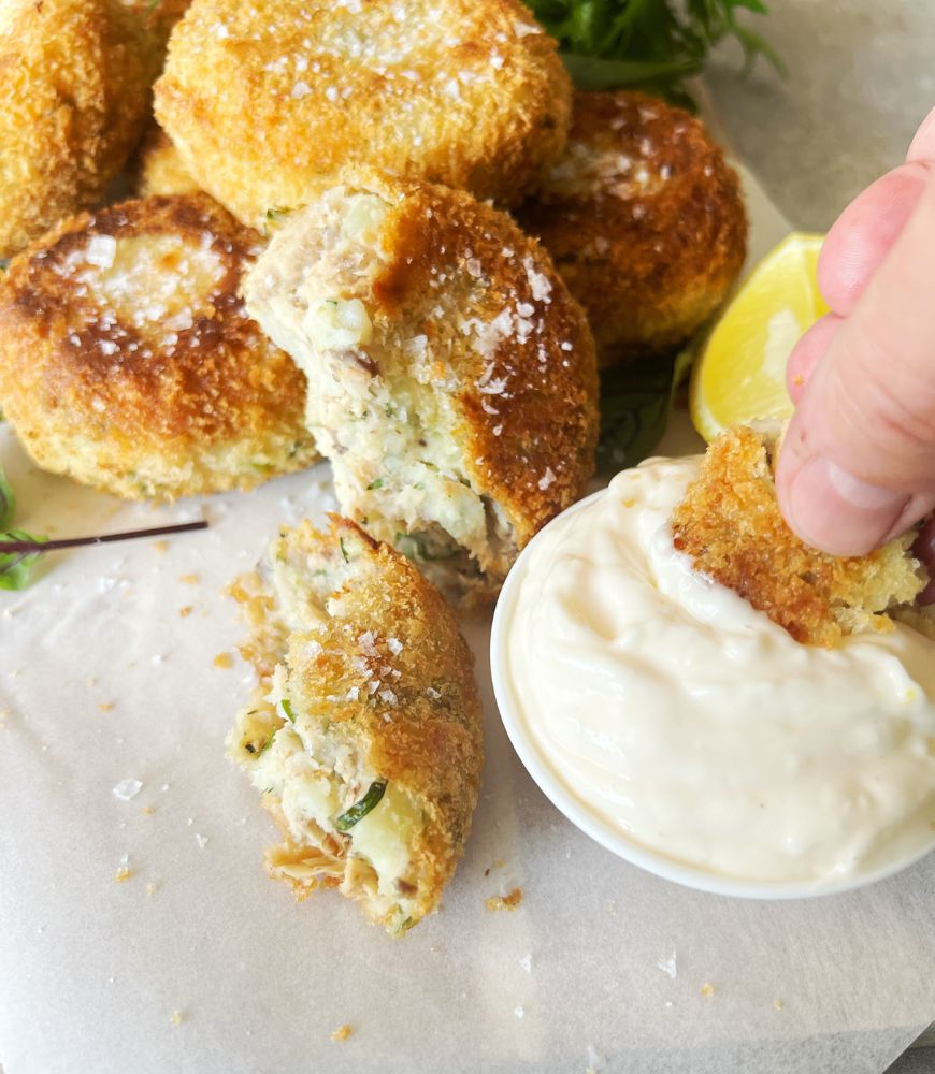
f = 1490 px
The z-distance from the camera to the lemon wedge is 25.9 centimeters.
